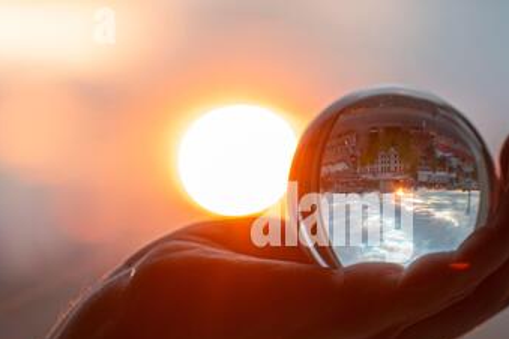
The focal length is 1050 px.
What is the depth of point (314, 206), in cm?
42.0
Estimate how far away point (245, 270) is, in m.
0.394
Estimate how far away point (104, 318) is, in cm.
41.8
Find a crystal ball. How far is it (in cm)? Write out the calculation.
Position in the image: (389, 179)
Edge pixels: (292, 198), (490, 156)
Size in the image = √((490 - 292)² + (198 - 156)²) = 202 px
Physical size ≈ 8.0 cm
Depth = focal length · physical size / size in the image = 1050 · 8.0 / 202 = 41.6 cm
